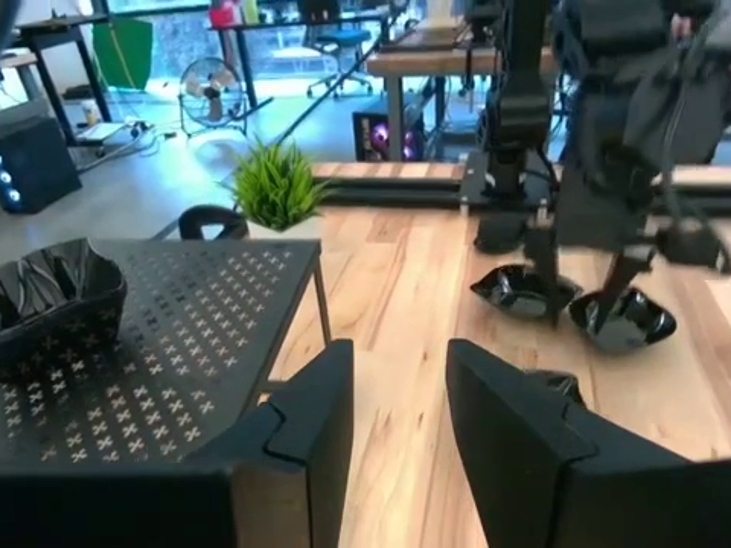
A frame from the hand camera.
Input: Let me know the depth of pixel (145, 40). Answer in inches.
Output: 175.7 inches.
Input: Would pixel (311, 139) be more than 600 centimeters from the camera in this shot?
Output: No.
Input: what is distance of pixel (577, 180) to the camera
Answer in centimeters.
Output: 38.5 centimeters.
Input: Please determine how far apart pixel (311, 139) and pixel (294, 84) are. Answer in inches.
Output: 53.1 inches.
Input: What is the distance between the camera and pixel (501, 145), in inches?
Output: 26.1 inches.
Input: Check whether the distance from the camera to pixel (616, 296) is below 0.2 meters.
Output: No.
